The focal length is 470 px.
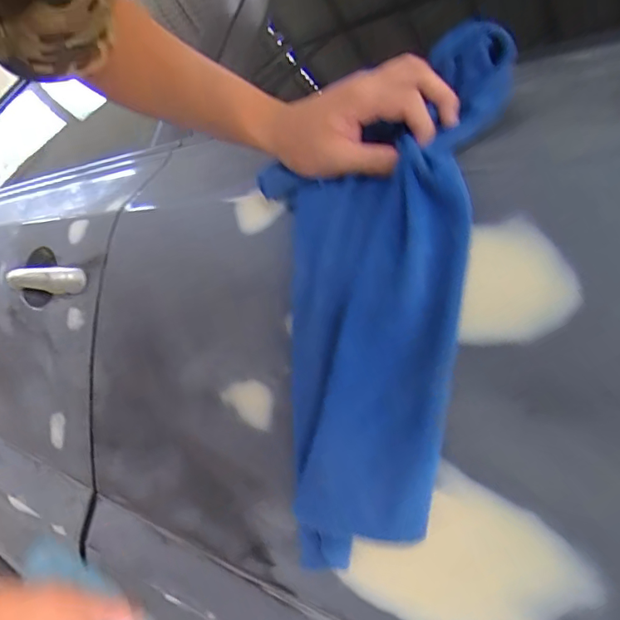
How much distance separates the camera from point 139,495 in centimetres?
54.3

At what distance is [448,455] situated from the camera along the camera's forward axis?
324 millimetres

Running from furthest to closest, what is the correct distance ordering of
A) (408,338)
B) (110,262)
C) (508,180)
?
(110,262)
(508,180)
(408,338)

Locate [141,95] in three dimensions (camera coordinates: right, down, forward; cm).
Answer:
(-15.5, -19.8, 43.2)

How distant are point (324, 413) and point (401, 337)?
86 mm

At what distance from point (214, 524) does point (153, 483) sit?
0.322 feet

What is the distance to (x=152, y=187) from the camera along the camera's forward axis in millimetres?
585

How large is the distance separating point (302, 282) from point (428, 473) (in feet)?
0.568

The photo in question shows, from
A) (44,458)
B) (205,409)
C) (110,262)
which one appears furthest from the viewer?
(44,458)

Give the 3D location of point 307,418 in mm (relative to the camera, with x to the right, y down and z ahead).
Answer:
(-2, 85, 367)

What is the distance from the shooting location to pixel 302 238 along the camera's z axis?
396 millimetres

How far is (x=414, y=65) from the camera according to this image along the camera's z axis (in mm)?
364

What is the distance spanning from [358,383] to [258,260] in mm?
168

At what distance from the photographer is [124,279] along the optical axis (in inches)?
22.29

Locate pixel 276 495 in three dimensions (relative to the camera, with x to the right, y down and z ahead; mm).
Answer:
(-30, 164, 415)

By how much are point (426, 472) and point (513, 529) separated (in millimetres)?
63

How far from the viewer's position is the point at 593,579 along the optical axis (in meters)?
0.274

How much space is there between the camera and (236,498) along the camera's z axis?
443 millimetres

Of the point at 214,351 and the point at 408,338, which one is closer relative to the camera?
the point at 408,338

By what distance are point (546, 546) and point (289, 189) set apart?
12.84 inches

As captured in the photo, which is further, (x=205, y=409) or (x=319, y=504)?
(x=205, y=409)

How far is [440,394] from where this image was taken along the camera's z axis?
0.995ft

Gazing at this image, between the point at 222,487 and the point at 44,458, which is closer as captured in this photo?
the point at 222,487
